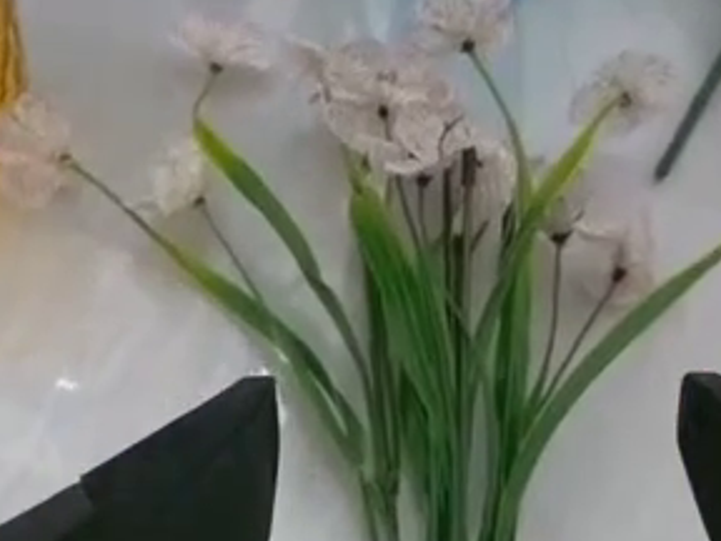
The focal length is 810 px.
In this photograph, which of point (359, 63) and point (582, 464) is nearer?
point (582, 464)

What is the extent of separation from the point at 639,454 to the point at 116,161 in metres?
0.18

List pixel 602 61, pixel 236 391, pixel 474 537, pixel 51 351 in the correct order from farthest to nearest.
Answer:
pixel 602 61, pixel 51 351, pixel 474 537, pixel 236 391

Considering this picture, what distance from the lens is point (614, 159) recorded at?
0.28 m

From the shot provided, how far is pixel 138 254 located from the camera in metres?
0.23

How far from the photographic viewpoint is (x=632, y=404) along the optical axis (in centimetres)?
20.8

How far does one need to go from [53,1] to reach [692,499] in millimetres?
283

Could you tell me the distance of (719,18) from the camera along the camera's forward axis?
13.46 inches

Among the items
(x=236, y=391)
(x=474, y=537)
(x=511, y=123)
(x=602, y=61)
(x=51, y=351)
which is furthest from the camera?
(x=602, y=61)

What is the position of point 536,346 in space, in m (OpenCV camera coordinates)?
(0.048, 0.021, 0.217)

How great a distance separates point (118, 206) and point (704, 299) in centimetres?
17.6

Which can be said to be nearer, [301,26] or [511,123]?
[511,123]

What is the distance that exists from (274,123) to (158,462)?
0.680 feet

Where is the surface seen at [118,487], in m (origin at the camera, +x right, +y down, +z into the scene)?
(-0.022, 0.020, 0.075)

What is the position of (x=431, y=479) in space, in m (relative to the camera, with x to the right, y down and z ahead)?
(0.016, 0.047, 0.183)

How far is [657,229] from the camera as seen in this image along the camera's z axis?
0.25 meters

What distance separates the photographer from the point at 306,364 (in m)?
0.21

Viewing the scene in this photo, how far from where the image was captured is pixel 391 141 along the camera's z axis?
21.7 cm

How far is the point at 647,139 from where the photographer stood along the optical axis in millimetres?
283

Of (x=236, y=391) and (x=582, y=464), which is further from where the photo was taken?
(x=582, y=464)

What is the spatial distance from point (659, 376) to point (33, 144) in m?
0.19

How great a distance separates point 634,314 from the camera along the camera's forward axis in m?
0.22

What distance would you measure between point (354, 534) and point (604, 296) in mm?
101
